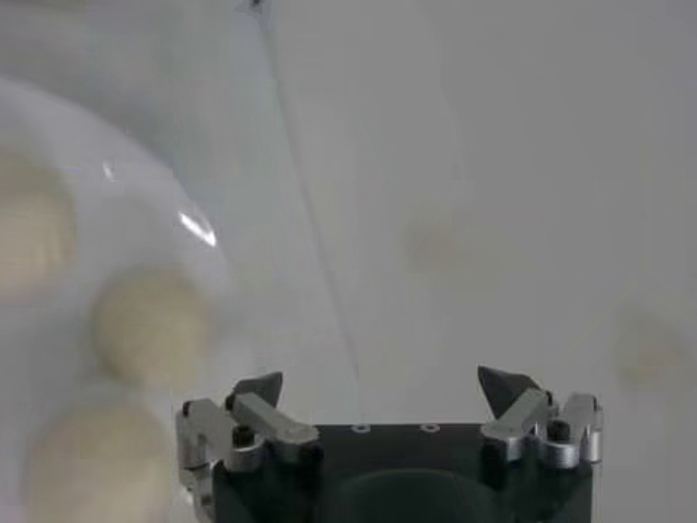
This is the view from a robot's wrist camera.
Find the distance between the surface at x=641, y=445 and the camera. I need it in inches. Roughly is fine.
18 inches.
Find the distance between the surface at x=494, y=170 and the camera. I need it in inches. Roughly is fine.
20 inches.
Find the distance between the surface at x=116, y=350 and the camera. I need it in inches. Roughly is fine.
13 inches.
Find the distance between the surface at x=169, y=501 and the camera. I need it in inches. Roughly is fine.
12 inches.
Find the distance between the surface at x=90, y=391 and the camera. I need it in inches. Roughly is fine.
12 inches.
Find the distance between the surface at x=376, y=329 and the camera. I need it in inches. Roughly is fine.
22 inches.
